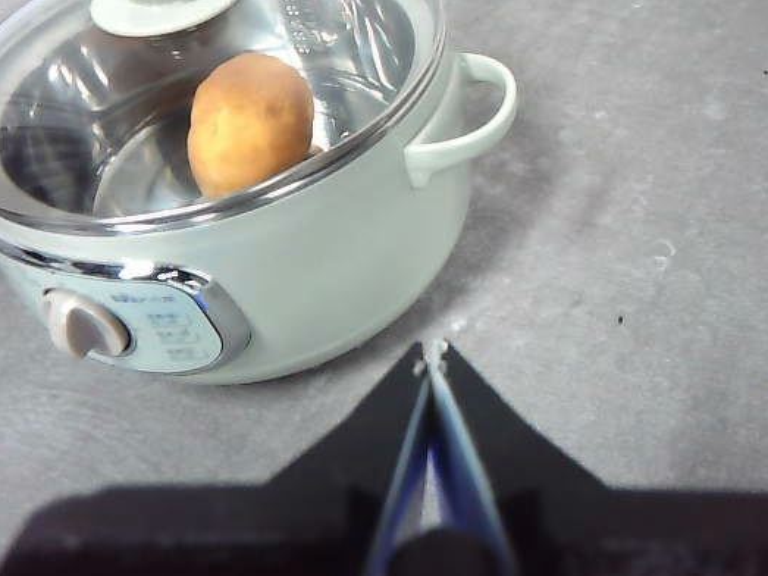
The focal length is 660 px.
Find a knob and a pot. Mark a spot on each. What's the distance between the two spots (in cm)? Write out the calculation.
Knob: pixel (82, 326), depth ≈ 27.6 cm
Pot: pixel (254, 284), depth ≈ 27.3 cm
Difference across the image ≈ 7.4 cm
Depth difference = 27.6 − 27.3 = 0.3 cm
Total distance = √(difference across the image² + depth difference²) = √(7.4² + 0.3²) = 7.4 cm
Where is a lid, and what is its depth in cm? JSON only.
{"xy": [72, 108], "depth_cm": 37.5}
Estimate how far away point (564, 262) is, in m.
0.381
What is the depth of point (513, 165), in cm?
43.7
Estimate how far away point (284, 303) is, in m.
0.286
